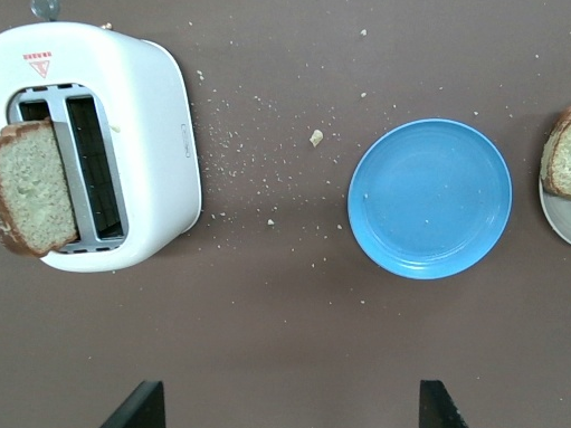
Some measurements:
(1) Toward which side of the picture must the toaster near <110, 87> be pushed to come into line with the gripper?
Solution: right
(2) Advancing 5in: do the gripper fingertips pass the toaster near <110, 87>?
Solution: no
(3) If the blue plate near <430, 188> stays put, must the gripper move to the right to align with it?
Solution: yes
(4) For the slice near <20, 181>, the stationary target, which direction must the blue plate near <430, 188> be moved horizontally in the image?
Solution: left
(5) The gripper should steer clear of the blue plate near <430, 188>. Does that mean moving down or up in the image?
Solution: down
